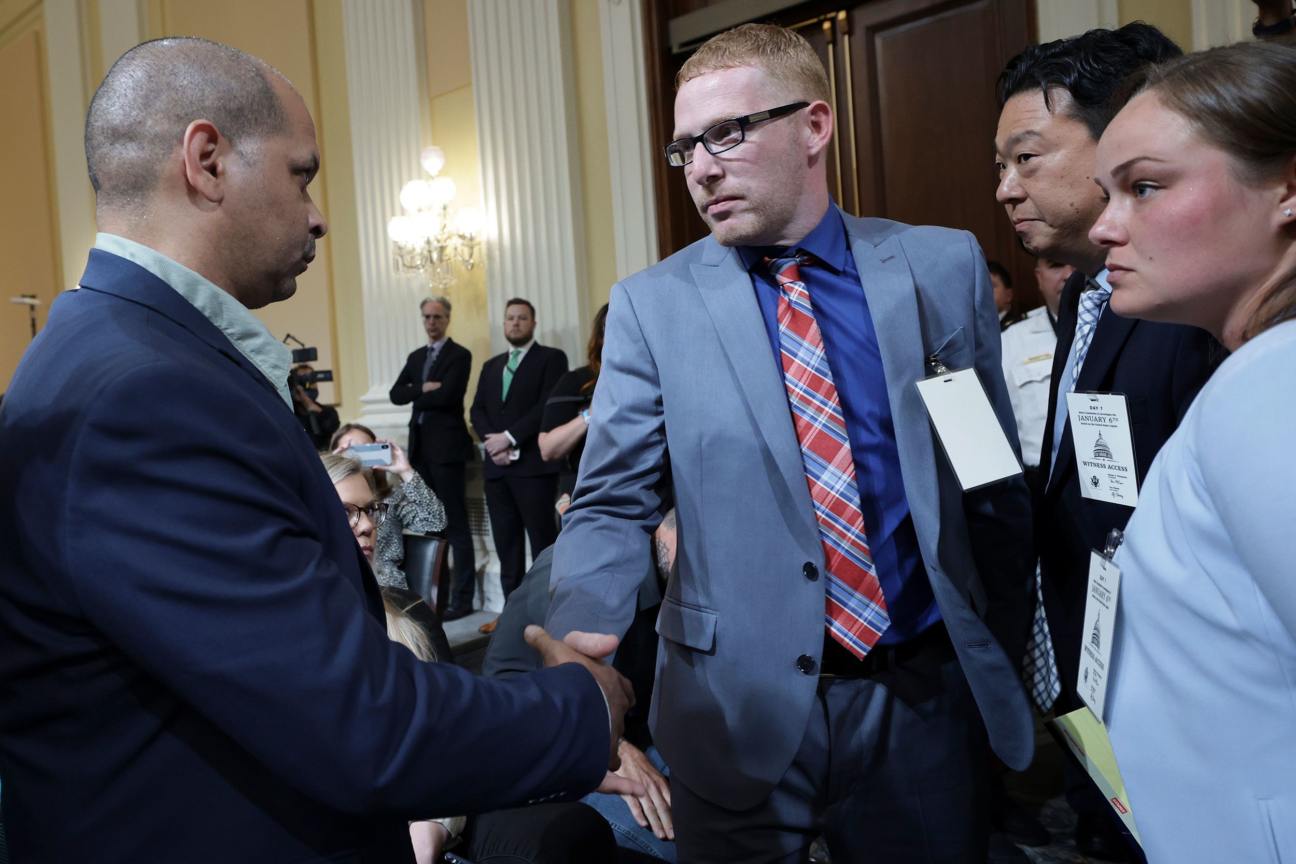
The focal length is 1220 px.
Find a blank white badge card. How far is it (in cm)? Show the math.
Pixel: (968, 429)
Edge pixels: (940, 374), (997, 482)
Apparent span = √((997 − 940)² + (482 − 374)²) = 122 px
True span ≈ 13.4 cm
Depth = focal length × true span / apparent span = 1220 × 13.4 / 122 = 134.0 cm
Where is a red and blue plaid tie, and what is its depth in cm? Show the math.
Pixel: (828, 468)
Edge pixels: (786, 258), (863, 654)
Apparent span = √((863 − 786)² + (654 − 258)²) = 403 px
True span ≈ 44.7 cm
Depth = focal length × true span / apparent span = 1220 × 44.7 / 403 = 135.3 cm
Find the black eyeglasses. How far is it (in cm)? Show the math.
Pixel: (723, 135)
Edge pixels: (666, 158), (809, 102)
Apparent span = √((809 − 666)² + (158 − 102)²) = 154 px
True span ≈ 17.6 cm
Depth = focal length × true span / apparent span = 1220 × 17.6 / 154 = 139.4 cm
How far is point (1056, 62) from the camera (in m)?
1.445
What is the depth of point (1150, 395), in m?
1.335
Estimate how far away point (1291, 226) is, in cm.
102.8
